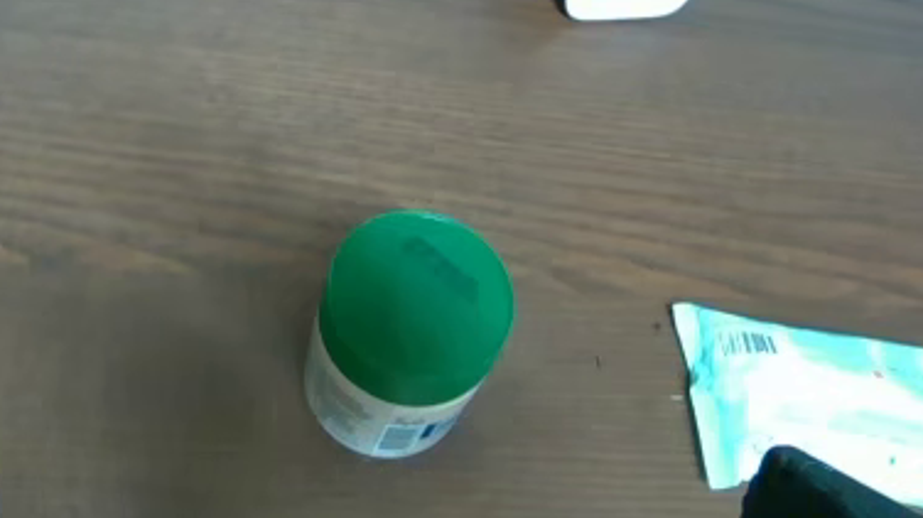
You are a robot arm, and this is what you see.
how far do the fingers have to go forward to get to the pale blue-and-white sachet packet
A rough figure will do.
Around 20 cm forward.
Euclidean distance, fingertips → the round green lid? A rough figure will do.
It's 18 cm.
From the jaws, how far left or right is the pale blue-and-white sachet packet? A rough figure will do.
It's 20 cm to the right.
